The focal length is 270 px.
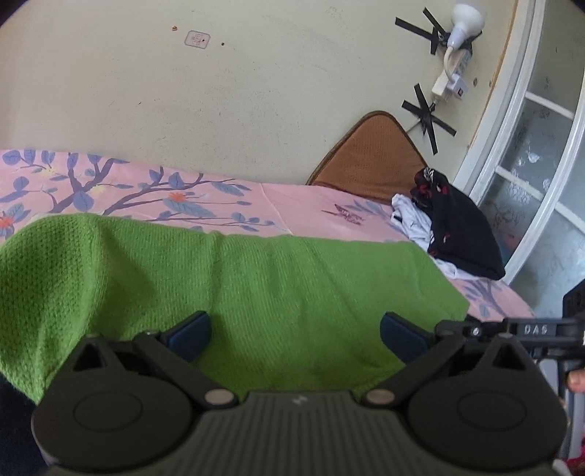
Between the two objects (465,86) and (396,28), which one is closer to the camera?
(396,28)

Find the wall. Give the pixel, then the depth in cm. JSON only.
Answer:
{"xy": [219, 110], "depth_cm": 37.3}

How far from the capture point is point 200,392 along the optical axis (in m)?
0.061

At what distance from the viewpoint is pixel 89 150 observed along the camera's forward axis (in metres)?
0.305

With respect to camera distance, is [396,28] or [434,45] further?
[434,45]

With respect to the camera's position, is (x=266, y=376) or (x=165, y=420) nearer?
(x=165, y=420)

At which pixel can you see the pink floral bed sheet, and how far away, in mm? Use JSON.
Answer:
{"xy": [314, 205], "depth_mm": 451}

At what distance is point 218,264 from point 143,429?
0.446ft

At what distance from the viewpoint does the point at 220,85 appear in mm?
348

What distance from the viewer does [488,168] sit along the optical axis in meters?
0.666

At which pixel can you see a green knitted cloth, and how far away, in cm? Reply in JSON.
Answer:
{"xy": [256, 286], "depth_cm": 17.6}

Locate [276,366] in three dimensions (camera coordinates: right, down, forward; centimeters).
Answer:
(-1.2, 6.1, 13.7)

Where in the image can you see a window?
(541, 165)

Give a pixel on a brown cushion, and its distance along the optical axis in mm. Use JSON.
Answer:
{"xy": [369, 157], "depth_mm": 530}

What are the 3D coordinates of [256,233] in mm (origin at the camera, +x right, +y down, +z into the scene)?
(-49, -21, 313)

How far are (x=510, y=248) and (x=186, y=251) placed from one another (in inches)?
32.28

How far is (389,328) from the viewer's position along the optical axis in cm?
12.9

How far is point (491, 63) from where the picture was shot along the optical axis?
1.702ft

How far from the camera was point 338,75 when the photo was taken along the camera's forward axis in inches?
16.17

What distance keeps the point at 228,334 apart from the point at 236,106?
0.366 m

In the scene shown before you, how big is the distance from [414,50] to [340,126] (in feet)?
0.843

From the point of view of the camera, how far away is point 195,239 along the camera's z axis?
0.587ft
